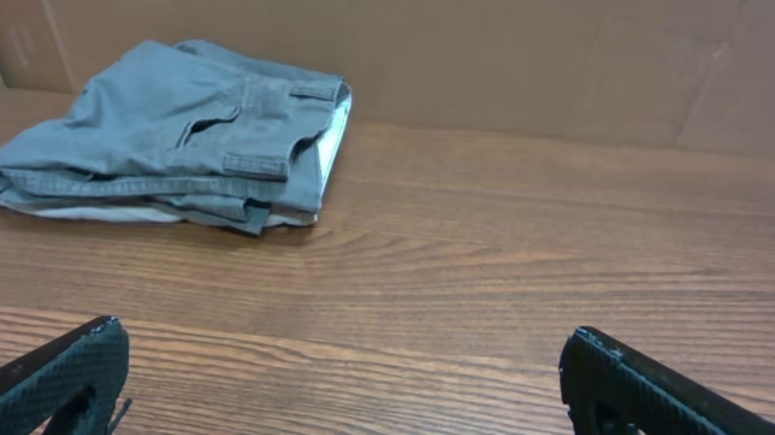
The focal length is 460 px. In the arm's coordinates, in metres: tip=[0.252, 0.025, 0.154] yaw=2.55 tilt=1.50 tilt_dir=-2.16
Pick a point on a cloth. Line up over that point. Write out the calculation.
Cloth: at (194, 138)
Where the gripper would land: below the picture
Gap right in the picture ≈ -0.123 m
Gap up in the picture ≈ 0.284 m
Picture right, in the arm's axes = (cos(yaw), sin(yaw)) = (cos(2.55), sin(2.55)) = (-0.830, 0.558)
Picture up, in the arm's axes = (-sin(yaw), cos(yaw)) = (-0.558, -0.830)
Move = gap right * picture right + gap up * picture up = -0.123 * (-0.830, 0.558) + 0.284 * (-0.558, -0.830) = (-0.056, -0.304) m
Goal = tip + move = (0.252, 0.025) + (-0.056, -0.304) = (0.196, -0.279) m
Length of the move = sqrt((-0.056)^2 + (-0.304)^2) = 0.309 m
Lined up to begin with (within 0.02 m)? 0.309 >= 0.02, so no
